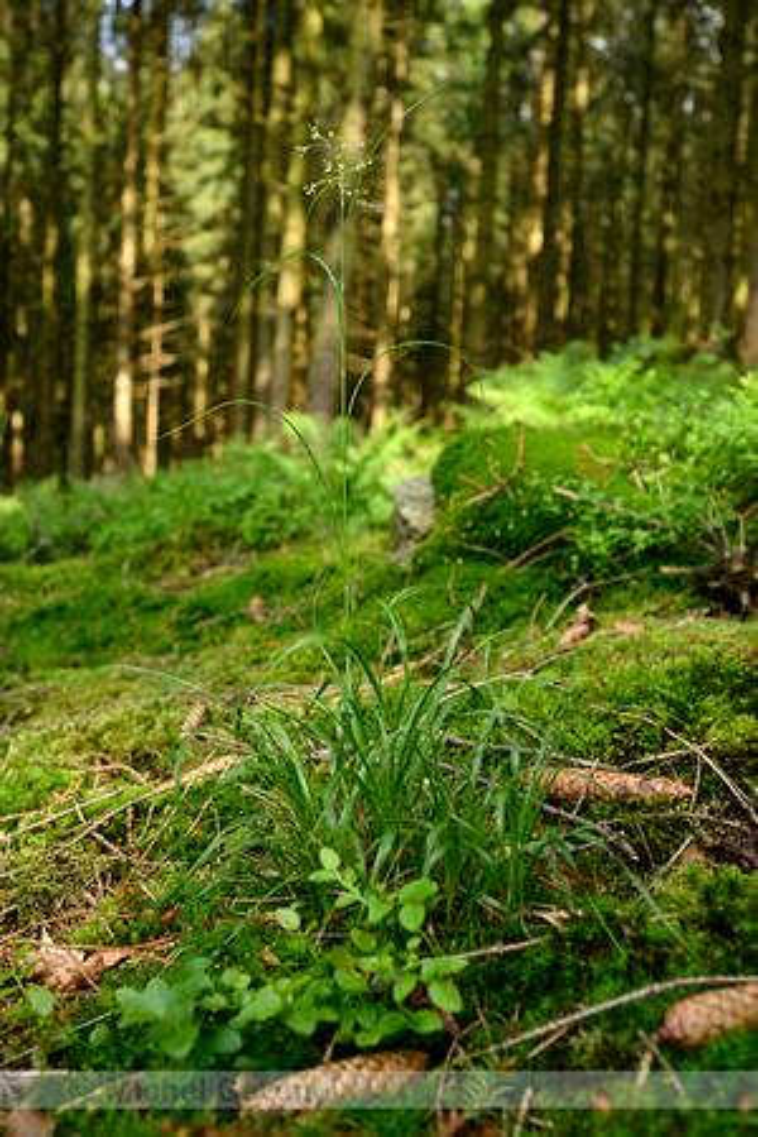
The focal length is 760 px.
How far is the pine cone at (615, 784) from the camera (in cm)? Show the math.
Opposite edges: (541, 786), (689, 787)
Actual size ≈ 35.2 cm
Size in pixels = √((689 - 541)² + (787 - 786)²) = 148 px
Depth = focal length × actual size / size in pixels = 760 × 35.2 / 148 = 180.8 cm
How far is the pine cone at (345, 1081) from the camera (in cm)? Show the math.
Opposite edges: (240, 1105), (428, 1066)
Actual size ≈ 30.1 cm
Size in pixels = √((428 - 240)² + (1105 - 1066)²) = 192 px
Depth = focal length × actual size / size in pixels = 760 × 30.1 / 192 = 119.1 cm
